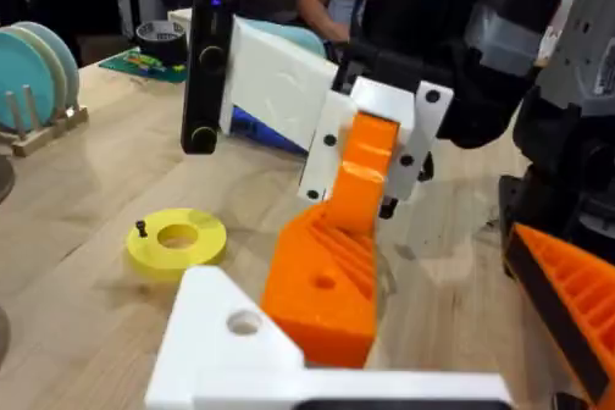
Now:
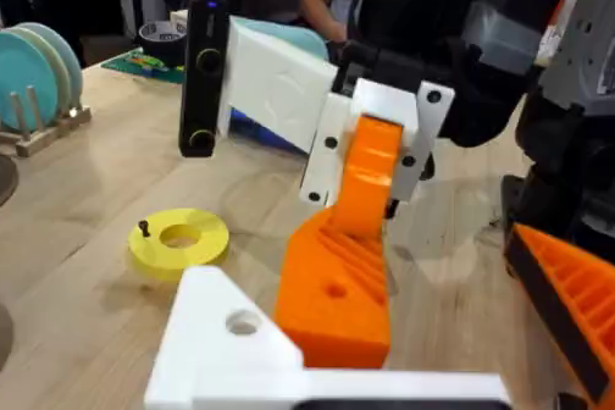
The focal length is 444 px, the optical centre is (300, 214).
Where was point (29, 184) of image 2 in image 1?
[26, 184]
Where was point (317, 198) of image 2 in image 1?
[316, 195]
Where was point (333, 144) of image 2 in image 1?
[332, 142]
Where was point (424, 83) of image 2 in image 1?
[423, 83]
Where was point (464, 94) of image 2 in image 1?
[464, 95]
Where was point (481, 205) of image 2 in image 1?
[479, 205]
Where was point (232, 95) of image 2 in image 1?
[234, 93]
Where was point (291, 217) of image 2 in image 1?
[288, 215]
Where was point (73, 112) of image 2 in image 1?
[70, 112]
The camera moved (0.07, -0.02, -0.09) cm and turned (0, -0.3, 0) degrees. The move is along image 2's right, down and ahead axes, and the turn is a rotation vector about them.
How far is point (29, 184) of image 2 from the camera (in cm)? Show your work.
Match in image 1: (26, 184)
Lens distortion: small
Corrected for the turn = (26, 184) rotated by (0, 0.3, 0) degrees = (29, 184)
Disparity in x = 29 − 29 = 0 px, too small to triangulate
Depth ≈ 48.4 cm
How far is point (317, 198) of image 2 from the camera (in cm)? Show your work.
Match in image 1: (316, 195)
Lens distortion: small
Corrected for the turn = (316, 195) rotated by (0, 0.3, 0) degrees = (318, 195)
Disparity in y = 195 − 198 = -3 px, too small to triangulate
Depth ≈ 29.5 cm
